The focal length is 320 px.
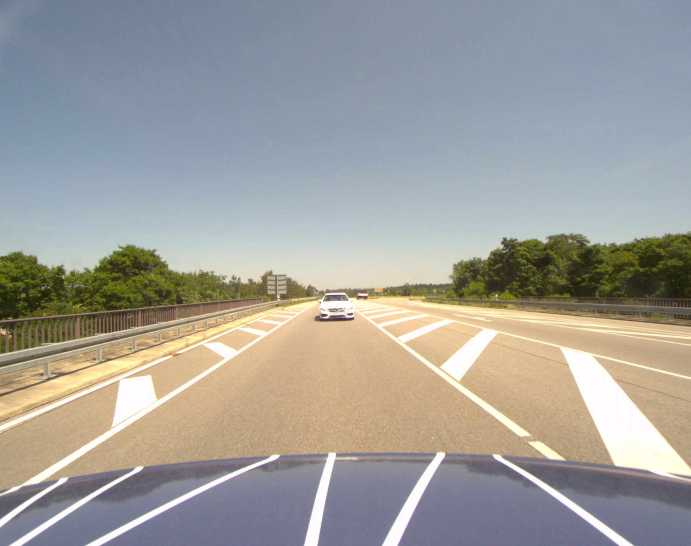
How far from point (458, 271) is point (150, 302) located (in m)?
62.0

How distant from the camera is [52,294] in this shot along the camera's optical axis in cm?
3627

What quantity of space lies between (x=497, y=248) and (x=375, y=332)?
3842 cm

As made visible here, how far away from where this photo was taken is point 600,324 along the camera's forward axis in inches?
598

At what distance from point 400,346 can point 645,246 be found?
52418mm

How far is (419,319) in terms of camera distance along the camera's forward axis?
16.9 m

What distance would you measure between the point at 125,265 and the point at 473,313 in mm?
35224

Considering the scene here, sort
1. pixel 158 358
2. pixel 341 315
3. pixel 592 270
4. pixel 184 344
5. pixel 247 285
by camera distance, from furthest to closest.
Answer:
pixel 247 285, pixel 592 270, pixel 341 315, pixel 184 344, pixel 158 358

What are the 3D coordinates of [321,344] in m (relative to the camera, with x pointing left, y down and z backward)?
(0.78, 2.26, -10.01)

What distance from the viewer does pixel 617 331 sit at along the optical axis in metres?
12.7

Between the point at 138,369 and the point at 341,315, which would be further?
the point at 341,315

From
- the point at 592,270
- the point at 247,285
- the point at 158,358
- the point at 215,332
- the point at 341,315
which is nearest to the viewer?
the point at 158,358

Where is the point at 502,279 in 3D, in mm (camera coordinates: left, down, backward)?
(-20103, 959, -42314)

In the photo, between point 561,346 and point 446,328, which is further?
point 446,328

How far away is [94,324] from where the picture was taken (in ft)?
26.2

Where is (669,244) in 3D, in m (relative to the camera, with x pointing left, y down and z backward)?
(-38.47, -3.20, -40.32)

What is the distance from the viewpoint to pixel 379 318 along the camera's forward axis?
58.6ft

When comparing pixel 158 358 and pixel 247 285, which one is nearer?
pixel 158 358

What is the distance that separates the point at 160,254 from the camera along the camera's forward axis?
4018 cm

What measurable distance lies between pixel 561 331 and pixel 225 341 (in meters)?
12.7

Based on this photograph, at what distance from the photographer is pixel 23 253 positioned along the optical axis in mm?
36148

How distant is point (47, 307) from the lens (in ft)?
126

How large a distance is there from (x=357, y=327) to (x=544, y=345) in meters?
6.92
